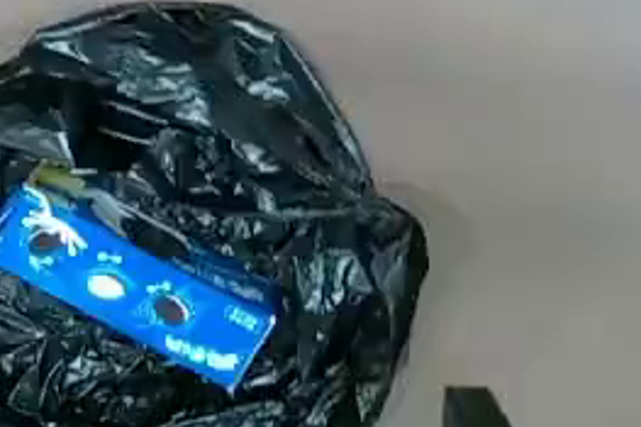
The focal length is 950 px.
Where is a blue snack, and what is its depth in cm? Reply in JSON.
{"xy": [130, 274], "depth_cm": 57.1}
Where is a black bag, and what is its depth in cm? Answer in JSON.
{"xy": [240, 157], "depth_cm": 52.3}
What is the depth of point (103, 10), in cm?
59.9
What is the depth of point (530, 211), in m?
0.63
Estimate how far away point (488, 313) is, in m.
0.65
